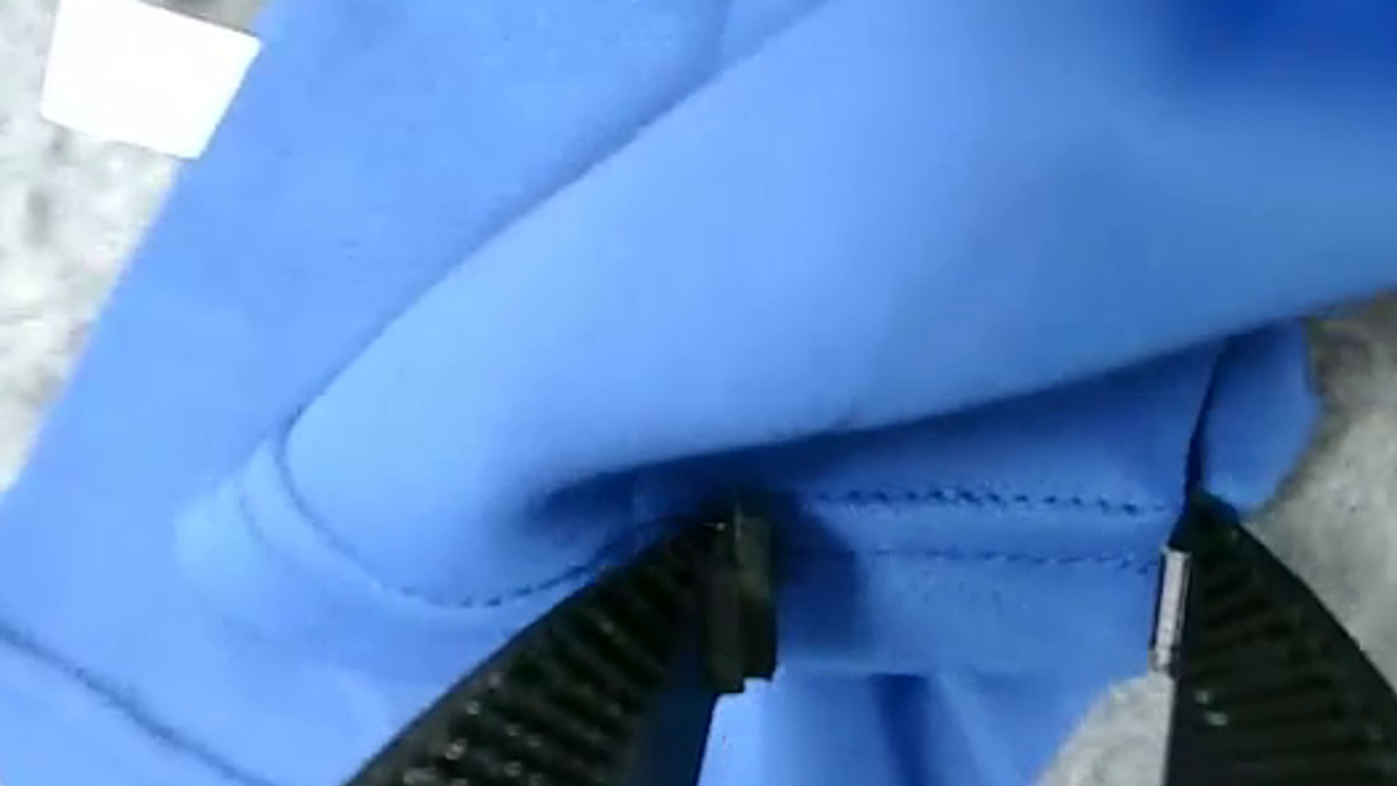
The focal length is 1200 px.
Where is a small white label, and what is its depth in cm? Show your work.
Location: (150, 73)
Opposite edges: (127, 144), (161, 10)
Size in the image = √((161 − 127)² + (144 − 10)²) = 138 px
True size ≈ 1.6 cm
Depth = focal length × true size ÷ size in the image = 1200 × 1.6 ÷ 138 = 13.9 cm
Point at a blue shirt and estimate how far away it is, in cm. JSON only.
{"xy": [1010, 115], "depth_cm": 10.7}
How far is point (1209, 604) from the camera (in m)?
0.109
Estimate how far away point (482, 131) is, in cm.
13.2
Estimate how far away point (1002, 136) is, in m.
0.107
